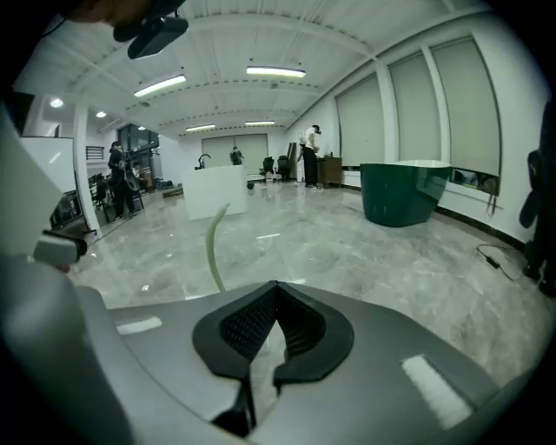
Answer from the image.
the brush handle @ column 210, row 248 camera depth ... 22.1 cm
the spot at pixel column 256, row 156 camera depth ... 632.1 cm
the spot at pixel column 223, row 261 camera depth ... 70.5 cm
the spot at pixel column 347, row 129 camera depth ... 268.5 cm
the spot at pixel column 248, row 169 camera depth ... 649.0 cm
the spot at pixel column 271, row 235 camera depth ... 98.0 cm
